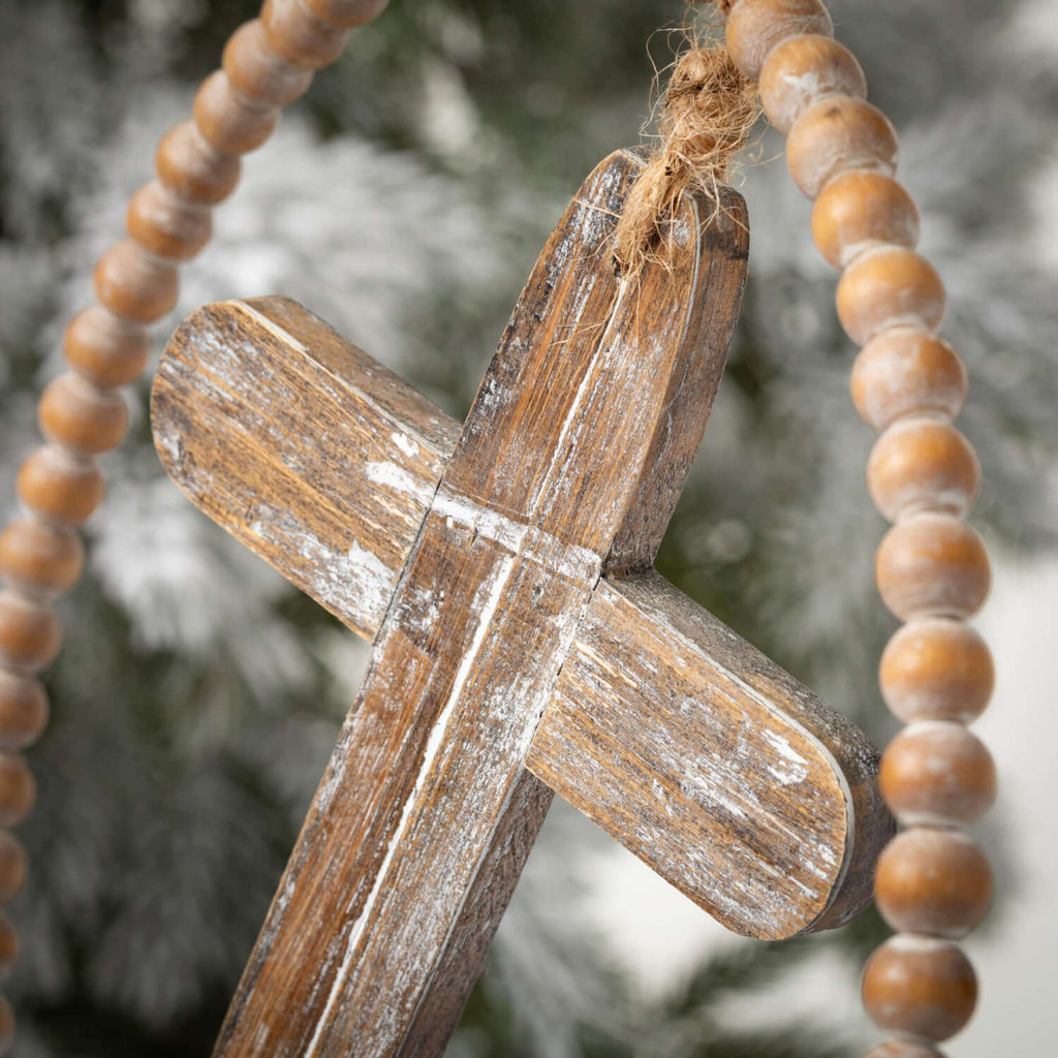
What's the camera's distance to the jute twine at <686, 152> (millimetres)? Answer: 243 millimetres from the camera.
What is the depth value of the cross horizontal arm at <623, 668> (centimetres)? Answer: 25.1 centimetres, roughly.
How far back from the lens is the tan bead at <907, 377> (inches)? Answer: It's roughly 8.7 inches from the lens.
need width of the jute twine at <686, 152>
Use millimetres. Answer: 12 millimetres
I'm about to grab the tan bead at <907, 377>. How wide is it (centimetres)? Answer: I'd estimate 1.6 centimetres.
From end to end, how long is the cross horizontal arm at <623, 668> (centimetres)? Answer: around 13.8 centimetres
